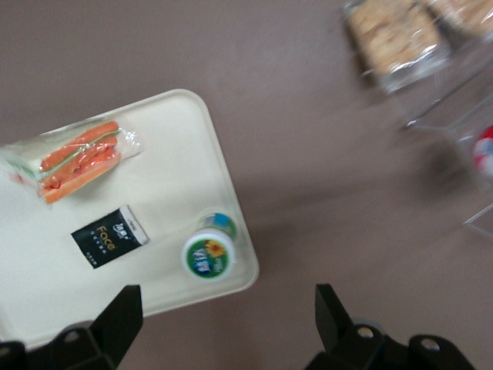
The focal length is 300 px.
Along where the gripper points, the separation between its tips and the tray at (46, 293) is 23.9 cm.
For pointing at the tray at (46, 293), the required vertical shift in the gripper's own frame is down.
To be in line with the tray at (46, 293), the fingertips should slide 27.5 cm left.
